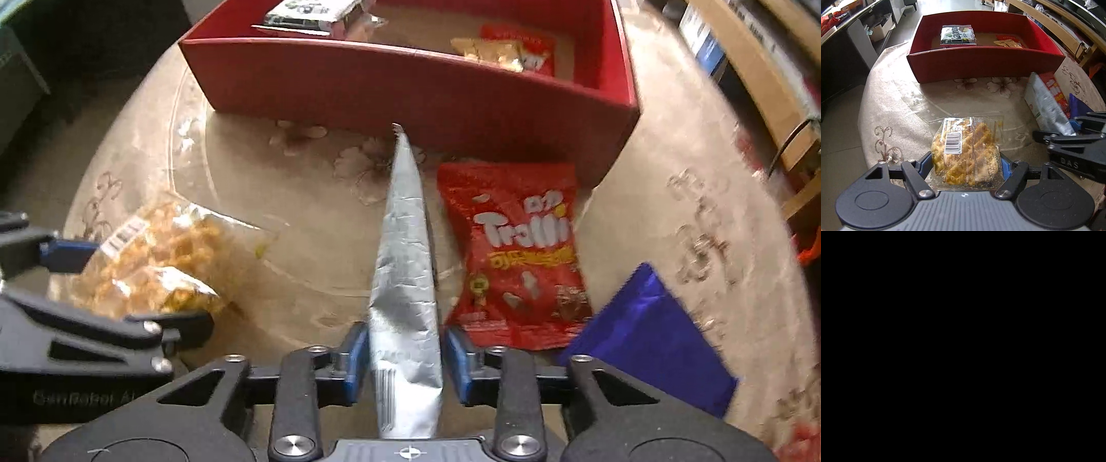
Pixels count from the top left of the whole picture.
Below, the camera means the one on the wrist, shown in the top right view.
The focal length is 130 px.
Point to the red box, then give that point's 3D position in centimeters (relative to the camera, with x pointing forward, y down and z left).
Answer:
(986, 63), at (19.0, -9.3, -3.3)

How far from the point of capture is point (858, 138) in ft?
1.406

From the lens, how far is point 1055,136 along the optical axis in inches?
4.94

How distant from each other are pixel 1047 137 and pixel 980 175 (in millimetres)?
99

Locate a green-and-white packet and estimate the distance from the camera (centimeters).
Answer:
(956, 34), 18.3 centimeters

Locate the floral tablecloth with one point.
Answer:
(901, 99)

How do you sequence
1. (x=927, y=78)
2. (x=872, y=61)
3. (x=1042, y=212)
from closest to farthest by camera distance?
1. (x=1042, y=212)
2. (x=927, y=78)
3. (x=872, y=61)

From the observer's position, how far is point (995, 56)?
0.176 meters

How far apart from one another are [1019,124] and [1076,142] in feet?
0.323

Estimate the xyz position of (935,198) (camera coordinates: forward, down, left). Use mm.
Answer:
(57, 37, 15)

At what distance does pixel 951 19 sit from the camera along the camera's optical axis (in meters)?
0.240

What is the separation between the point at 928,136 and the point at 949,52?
0.121 m

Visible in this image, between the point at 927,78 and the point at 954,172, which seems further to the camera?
the point at 927,78

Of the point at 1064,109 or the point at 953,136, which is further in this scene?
the point at 1064,109

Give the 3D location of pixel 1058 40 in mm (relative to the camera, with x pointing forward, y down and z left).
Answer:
(433, -413, -462)

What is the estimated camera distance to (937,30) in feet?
0.847

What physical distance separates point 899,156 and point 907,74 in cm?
15.4

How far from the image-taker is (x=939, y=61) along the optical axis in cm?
17.6

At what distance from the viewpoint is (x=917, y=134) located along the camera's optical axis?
18.2 centimetres

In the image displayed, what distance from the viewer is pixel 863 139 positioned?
179 millimetres
